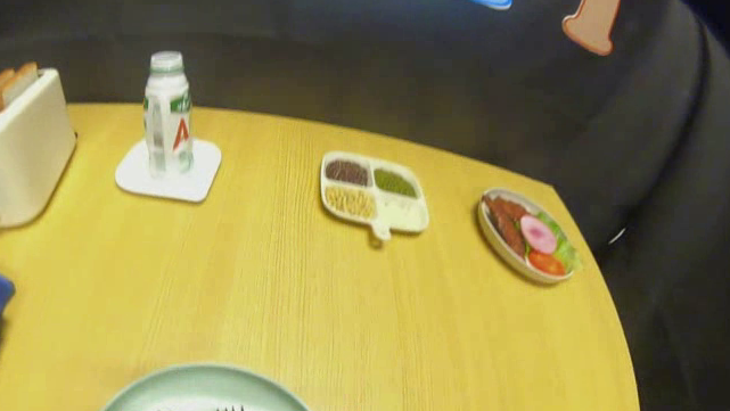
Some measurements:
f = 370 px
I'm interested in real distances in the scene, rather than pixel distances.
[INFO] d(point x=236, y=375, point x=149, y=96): 33.9 cm.
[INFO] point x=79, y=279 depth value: 29.5 cm.
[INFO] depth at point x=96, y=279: 30.4 cm.
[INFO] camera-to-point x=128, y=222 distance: 38.4 cm.
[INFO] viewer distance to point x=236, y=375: 25.0 cm.
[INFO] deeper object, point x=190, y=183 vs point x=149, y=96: Point x=190, y=183.
